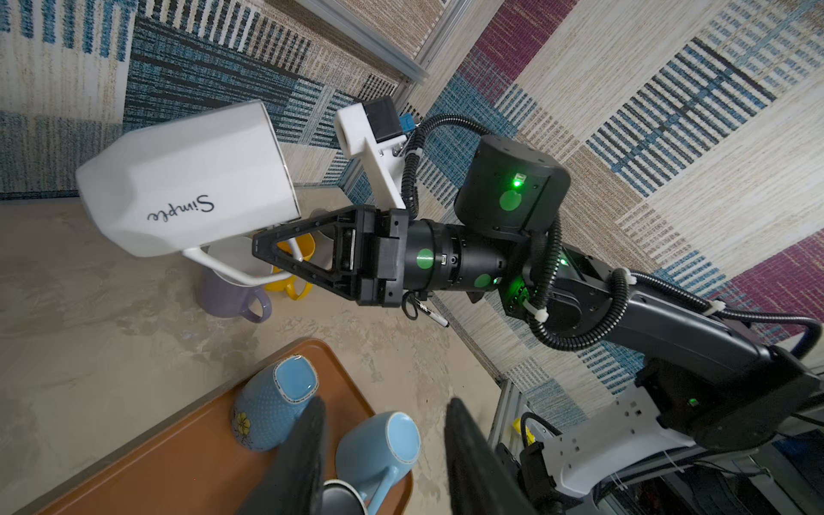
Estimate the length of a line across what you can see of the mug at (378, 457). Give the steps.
Physical size ~ 9.2 cm
Opposite edges: (348, 433), (403, 477)
Size in pixels = sqrt((403 - 348)**2 + (477 - 433)**2) = 70 px
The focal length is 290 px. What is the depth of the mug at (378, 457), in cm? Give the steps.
Distance from the camera = focal length * physical size / size in pixels = 290 * 9.2 / 70 = 38.1 cm
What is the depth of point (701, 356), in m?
0.270
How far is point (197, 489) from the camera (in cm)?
30.4
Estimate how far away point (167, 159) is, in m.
0.171
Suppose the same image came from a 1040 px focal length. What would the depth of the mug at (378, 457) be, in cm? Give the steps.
Distance from the camera = focal length * physical size / size in pixels = 1040 * 9.2 / 70 = 136.7 cm
